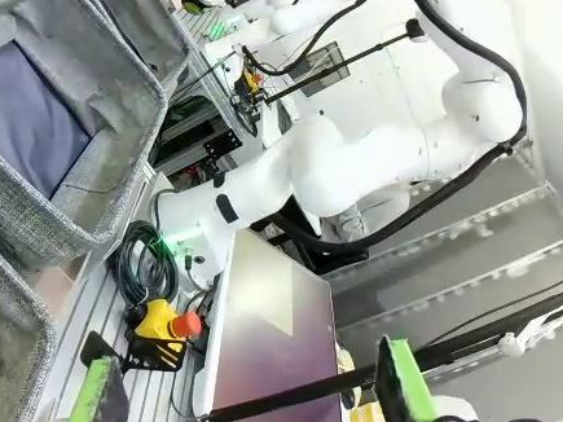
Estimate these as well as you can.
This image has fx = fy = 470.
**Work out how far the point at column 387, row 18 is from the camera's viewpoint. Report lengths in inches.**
123.0 in

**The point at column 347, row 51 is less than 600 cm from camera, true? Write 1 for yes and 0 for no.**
1

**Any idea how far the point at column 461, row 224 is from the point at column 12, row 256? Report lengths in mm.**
3647 mm

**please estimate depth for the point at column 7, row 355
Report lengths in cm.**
29.1 cm

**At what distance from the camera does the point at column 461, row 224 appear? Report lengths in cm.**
357.9 cm

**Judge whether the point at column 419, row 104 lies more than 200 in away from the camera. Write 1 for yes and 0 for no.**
0

